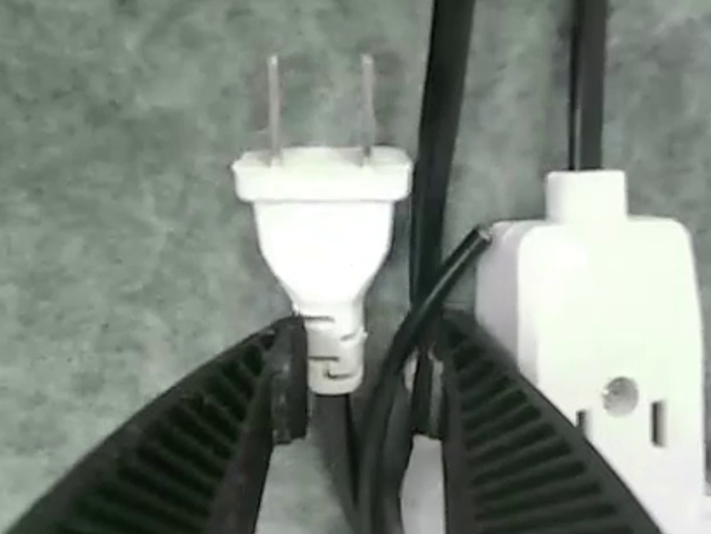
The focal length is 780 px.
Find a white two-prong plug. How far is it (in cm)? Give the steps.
Pixel: (325, 201)
Edges: (260, 244), (409, 187)
Size in pixels = sqrt((409 - 260)**2 + (244 - 187)**2) = 160 px
Physical size ~ 2.4 cm
Depth = focal length * physical size / size in pixels = 780 * 2.4 / 160 = 11.7 cm
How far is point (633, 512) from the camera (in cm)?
8.6
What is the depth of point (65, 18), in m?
0.109
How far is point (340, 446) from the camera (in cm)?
13.4
